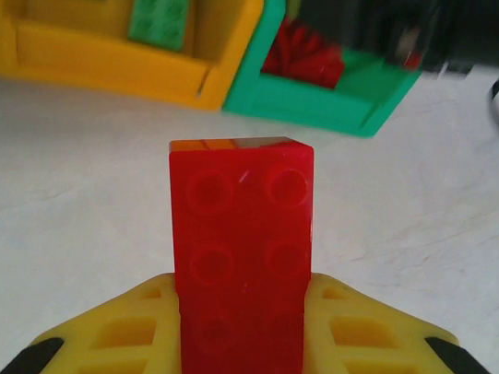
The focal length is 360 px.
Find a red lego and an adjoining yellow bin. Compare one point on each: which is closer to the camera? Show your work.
Red lego: at (242, 192), depth ≈ 7.8 cm
Adjoining yellow bin: at (39, 32), depth ≈ 15.4 cm
Comparison: 7.8 < 15.4
Closer to the camera: red lego
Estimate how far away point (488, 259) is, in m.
0.353
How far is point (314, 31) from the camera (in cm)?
17.8
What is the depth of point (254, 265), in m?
0.080
